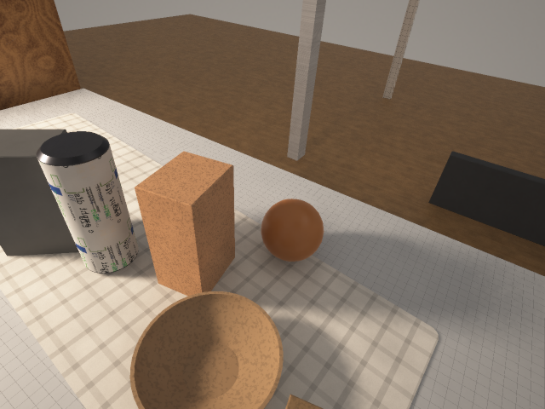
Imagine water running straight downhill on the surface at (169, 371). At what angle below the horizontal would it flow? about 32 degrees
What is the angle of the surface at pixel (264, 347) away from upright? about 50 degrees
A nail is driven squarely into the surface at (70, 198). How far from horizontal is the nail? about 0 degrees
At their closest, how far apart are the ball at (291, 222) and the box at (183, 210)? about 1.1 inches
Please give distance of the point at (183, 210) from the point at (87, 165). about 3.4 inches
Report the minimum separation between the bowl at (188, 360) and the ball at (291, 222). about 2.4 inches
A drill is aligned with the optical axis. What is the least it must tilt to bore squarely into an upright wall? about 38 degrees
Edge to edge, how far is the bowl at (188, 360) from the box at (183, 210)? about 0.3 inches
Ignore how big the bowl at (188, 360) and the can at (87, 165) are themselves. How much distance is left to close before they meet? about 3.4 inches
